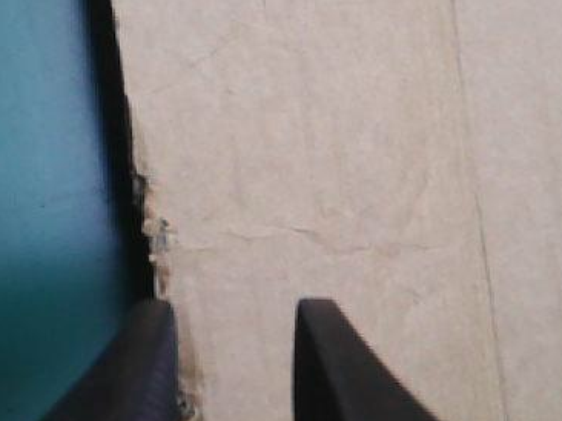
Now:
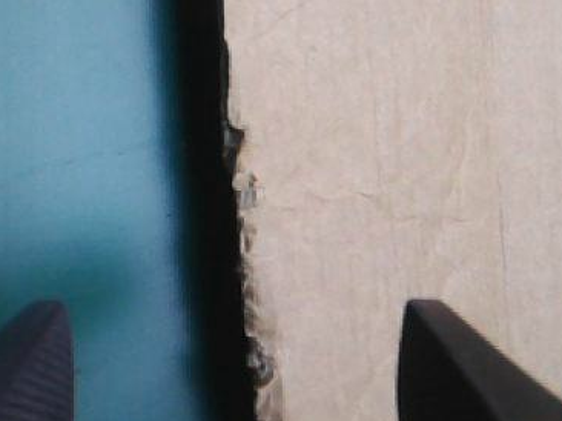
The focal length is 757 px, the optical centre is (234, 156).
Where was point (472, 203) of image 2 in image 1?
[436, 231]
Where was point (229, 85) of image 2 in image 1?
[133, 136]
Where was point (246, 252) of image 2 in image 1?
[160, 295]
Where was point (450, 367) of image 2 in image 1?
on the gripper
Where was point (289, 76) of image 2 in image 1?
[205, 122]
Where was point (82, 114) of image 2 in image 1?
out of view
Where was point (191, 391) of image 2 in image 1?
out of view
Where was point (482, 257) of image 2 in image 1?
[453, 285]
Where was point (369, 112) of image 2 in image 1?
[301, 149]
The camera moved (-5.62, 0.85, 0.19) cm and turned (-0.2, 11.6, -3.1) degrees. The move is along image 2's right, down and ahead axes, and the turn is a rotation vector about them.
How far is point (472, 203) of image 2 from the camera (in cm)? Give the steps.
Same point in image 1: (436, 231)
Lens distortion: small
Corrected for the turn = (436, 231) rotated by (0.2, -11.6, 3.1) degrees = (274, 232)
Disparity in x = 274 - 472 = -198 px
Pixels from centre = 274 - 234 = 40 px
Depth = (focal length × move right - pixels from centre × move ahead) / disparity = (757 × (-5.62) - 40 × 0.19) / (-198) = (-4254.34 - 7.6) / (-198) = -4261.94 / (-198) = 21.5 cm
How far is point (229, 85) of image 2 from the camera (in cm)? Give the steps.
Same point in image 1: (133, 136)
Lens distortion: small
Corrected for the turn = (133, 136) rotated by (0.2, -11.6, 3.1) degrees = (-28, 122)
Disparity in x = -28 - 229 = -257 px
Pixels from centre = -28 - 234 = -262 px
Depth = (focal length × move right - pixels from centre × move ahead) / disparity = (757 × (-5.62) - (-262) × 0.19) / (-257) = (-4254.34 - (-49.78)) / (-257) = -4204.56 / (-257) = 16.4 cm
